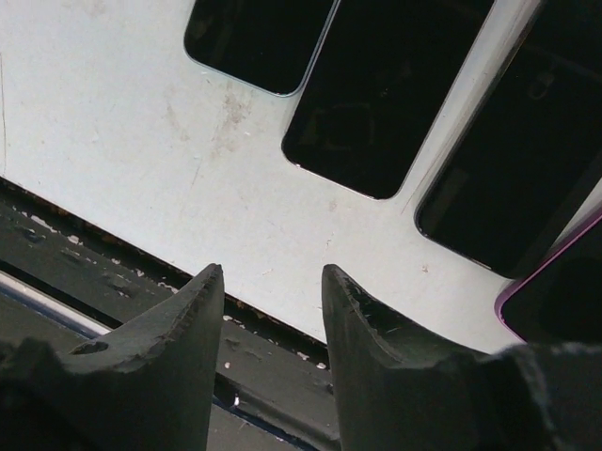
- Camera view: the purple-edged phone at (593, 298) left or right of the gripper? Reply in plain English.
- Horizontally, the purple-edged phone at (593, 298) is offset from the gripper to the right.
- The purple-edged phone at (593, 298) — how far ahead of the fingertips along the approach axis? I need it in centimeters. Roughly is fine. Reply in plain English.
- Depth-wise, along the approach, the purple-edged phone at (593, 298) lies in front of the fingers by 3 cm.
